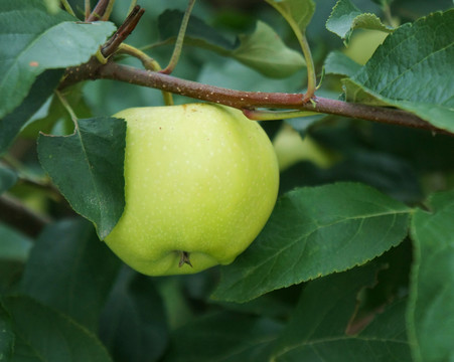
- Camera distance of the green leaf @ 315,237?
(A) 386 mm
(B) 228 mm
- A
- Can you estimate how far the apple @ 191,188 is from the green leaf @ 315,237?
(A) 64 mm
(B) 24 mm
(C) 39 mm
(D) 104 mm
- A
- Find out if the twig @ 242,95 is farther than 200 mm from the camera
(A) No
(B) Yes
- B
